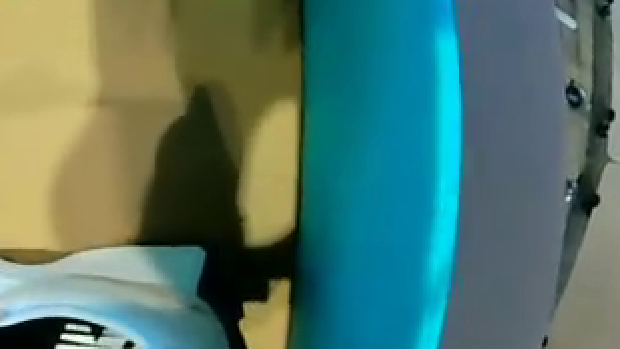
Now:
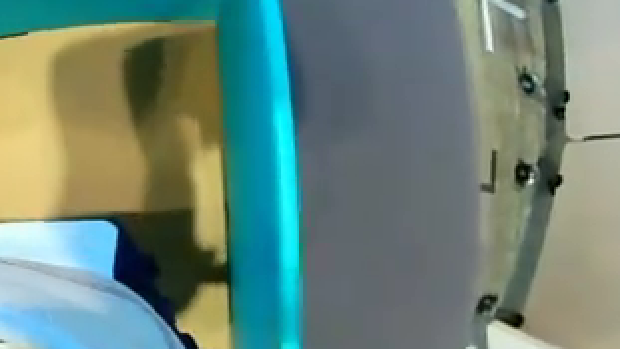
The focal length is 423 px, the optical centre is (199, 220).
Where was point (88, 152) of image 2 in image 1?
[126, 144]
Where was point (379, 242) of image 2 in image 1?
[462, 280]
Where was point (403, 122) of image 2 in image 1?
[502, 142]
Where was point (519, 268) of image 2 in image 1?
[555, 289]
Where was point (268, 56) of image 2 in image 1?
[433, 50]
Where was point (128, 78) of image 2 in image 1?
[185, 52]
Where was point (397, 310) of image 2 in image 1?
out of view
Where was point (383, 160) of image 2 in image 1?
[478, 185]
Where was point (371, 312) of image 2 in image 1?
out of view
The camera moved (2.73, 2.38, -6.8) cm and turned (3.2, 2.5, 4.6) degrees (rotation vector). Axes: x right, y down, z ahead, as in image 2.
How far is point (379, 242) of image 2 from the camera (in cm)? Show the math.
In image 1: (462, 280)
Lens distortion: too large to triangulate
Depth: about 32.4 cm
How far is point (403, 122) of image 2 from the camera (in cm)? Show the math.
In image 1: (502, 142)
Lens distortion: too large to triangulate
Depth: about 31.7 cm
